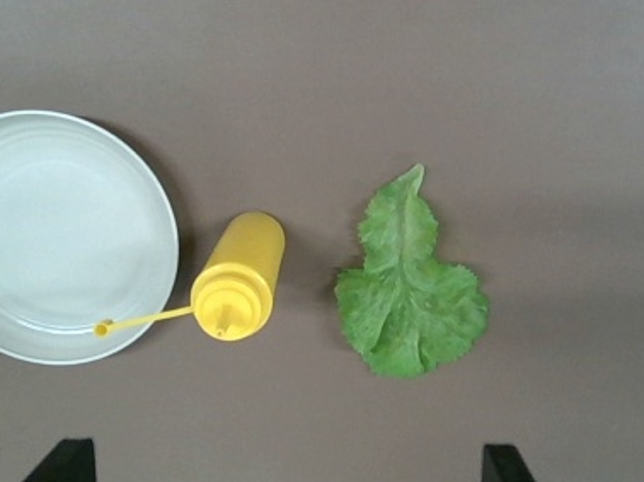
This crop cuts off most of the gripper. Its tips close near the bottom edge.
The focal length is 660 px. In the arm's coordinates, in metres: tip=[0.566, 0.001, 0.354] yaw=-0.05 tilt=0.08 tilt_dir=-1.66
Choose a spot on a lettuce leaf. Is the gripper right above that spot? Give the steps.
Lettuce leaf: pixel (414, 310)
Spot straight below the gripper: (320, 206)
Error right in the picture ≈ 0.072 m
Error up in the picture ≈ -0.081 m
Picture right, in the arm's axes = (cos(yaw), sin(yaw)) = (cos(-0.05), sin(-0.05)) = (0.999, -0.050)
Picture up, in the arm's axes = (-sin(yaw), cos(yaw)) = (0.050, 0.999)
Move = error right · picture right + error up · picture up = 0.072 · (0.999, -0.050) + (-0.081) · (0.050, 0.999) = (0.068, -0.085) m
New position = tip + move = (0.566, 0.001) + (0.068, -0.085) = (0.634, -0.084) m
Length of the move = √(0.068² + (-0.085)²) = 0.109 m
Lined up (within 0.02 m)? 0.109 ≥ 0.02, so no
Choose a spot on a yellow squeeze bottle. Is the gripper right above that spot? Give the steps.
Yellow squeeze bottle: pixel (234, 288)
Spot straight below the gripper: (320, 206)
Error right in the picture ≈ -0.047 m
Error up in the picture ≈ -0.020 m
Picture right, in the arm's axes = (cos(yaw), sin(yaw)) = (cos(-0.05), sin(-0.05)) = (0.999, -0.050)
Picture up, in the arm's axes = (-sin(yaw), cos(yaw)) = (0.050, 0.999)
Move = error right · picture right + error up · picture up = -0.047 · (0.999, -0.050) + (-0.020) · (0.050, 0.999) = (-0.048, -0.018) m
New position = tip + move = (0.566, 0.001) + (-0.048, -0.018) = (0.518, -0.017) m
Length of the move = √((-0.048)² + (-0.018)²) = 0.051 m
Lined up (within 0.02 m)? 0.051 ≥ 0.02, so no
